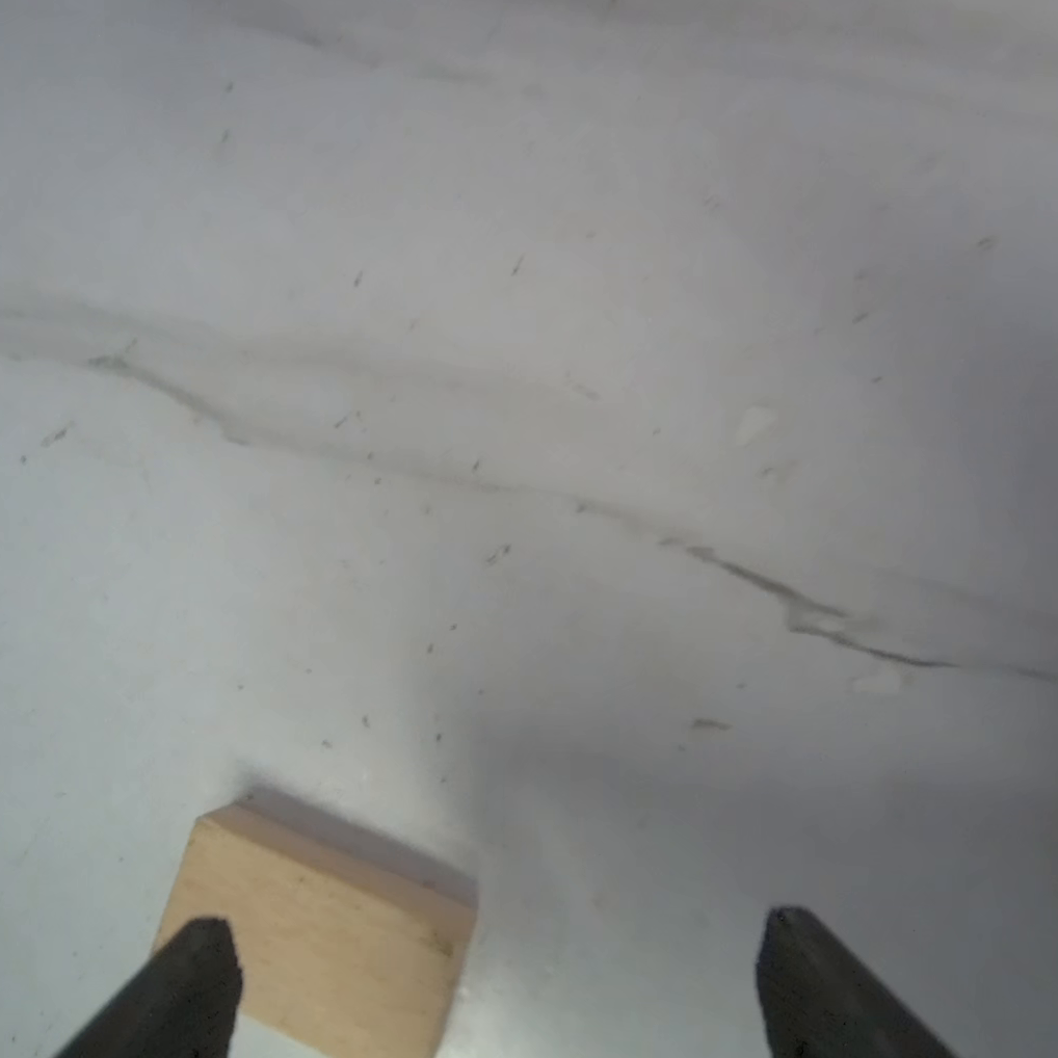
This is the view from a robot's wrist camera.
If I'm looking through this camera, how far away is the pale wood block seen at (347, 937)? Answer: 5.4 inches
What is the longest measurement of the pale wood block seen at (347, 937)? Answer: 2.3 inches
